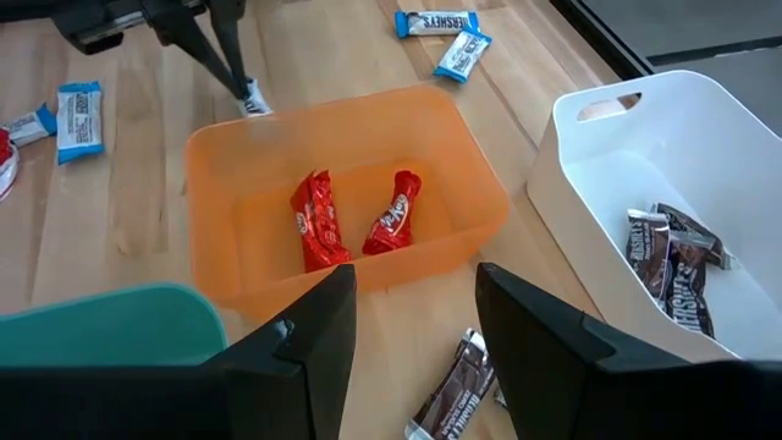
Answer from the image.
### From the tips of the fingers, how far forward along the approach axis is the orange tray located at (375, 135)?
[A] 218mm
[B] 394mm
A

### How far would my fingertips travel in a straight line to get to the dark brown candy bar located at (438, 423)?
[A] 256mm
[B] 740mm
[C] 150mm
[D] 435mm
C

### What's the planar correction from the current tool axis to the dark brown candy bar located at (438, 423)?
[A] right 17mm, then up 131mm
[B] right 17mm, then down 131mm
B

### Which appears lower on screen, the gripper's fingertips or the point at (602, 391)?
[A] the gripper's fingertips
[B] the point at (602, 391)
B

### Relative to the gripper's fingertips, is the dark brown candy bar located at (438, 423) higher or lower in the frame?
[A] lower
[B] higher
A

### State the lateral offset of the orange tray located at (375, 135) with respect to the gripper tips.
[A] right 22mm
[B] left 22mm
B

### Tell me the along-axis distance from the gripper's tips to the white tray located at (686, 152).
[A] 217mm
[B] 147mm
A

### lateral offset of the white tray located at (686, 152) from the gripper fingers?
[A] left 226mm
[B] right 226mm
B

